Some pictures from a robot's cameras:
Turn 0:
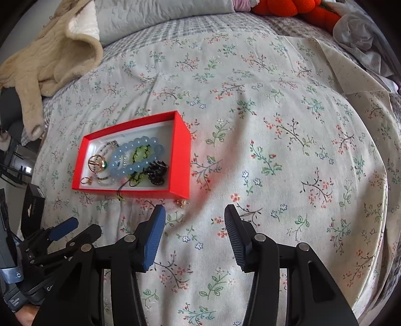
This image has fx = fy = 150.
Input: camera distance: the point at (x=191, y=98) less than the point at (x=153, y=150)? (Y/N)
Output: N
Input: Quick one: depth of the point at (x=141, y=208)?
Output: About 7.9 inches.
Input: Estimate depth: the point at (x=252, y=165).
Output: Somewhere near 7.2 inches.
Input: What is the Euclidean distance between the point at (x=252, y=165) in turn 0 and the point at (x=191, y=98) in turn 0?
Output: I'd say 5.9 inches.
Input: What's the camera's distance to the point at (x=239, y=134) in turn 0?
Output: Around 7.8 inches.
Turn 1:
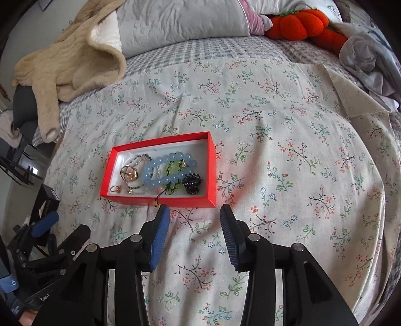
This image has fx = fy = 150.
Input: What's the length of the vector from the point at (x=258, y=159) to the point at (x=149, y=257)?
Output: Looks like 8.3 inches.
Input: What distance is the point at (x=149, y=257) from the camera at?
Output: About 2.5 inches.
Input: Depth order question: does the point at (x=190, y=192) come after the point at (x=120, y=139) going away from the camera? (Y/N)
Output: N
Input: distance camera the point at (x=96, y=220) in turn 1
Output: Its depth is about 10.1 inches.
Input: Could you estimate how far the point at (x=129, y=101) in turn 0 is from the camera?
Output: Roughly 11.7 inches.
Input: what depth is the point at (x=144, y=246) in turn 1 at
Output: Around 2.8 inches.
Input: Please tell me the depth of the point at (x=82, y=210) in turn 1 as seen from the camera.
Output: Estimated at 10.6 inches.
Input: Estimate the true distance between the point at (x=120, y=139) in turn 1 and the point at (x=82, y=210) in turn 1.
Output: They're about 7.5 inches apart.
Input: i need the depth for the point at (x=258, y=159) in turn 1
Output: That's 8.9 inches.
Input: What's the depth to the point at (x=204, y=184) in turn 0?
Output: 7.6 inches.
